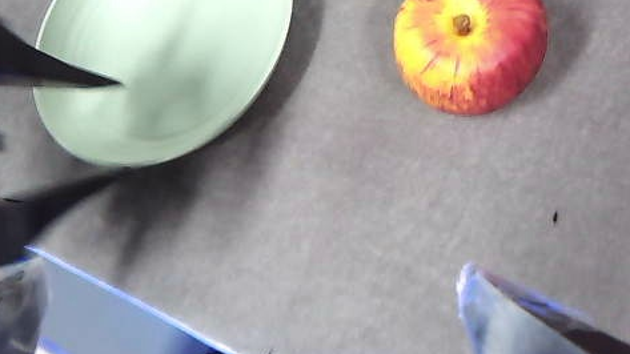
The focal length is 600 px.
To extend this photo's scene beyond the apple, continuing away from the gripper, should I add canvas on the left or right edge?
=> right
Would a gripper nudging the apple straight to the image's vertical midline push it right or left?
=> left
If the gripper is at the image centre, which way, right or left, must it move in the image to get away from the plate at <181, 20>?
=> right
